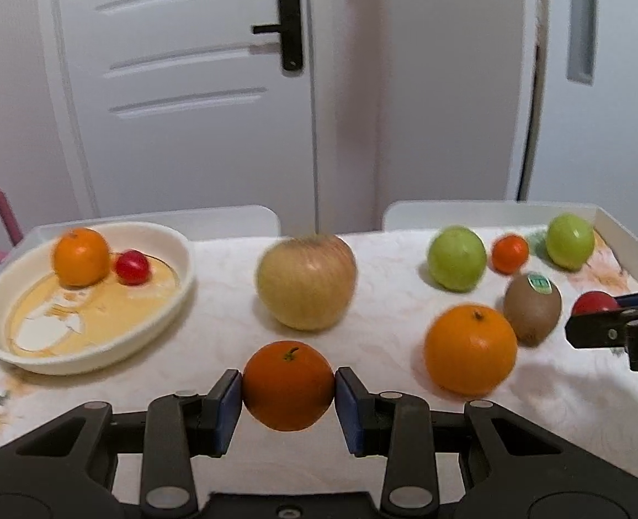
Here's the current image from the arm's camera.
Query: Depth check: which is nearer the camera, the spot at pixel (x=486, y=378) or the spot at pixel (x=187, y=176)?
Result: the spot at pixel (x=486, y=378)
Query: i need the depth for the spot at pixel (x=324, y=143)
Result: 1.24 metres
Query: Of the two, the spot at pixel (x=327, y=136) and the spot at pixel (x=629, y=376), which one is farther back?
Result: the spot at pixel (x=327, y=136)
